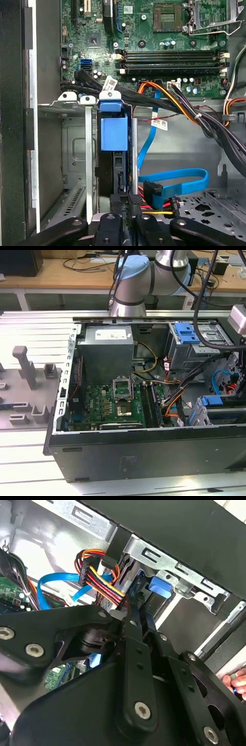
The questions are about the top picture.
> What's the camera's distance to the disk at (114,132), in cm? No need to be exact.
16 cm, roughly.
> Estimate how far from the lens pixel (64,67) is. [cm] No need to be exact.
30 cm or so.
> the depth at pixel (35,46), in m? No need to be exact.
Estimated at 0.15 m.
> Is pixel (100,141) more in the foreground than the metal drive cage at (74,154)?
yes
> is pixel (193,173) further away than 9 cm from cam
yes
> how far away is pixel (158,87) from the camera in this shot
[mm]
Roughly 264 mm.
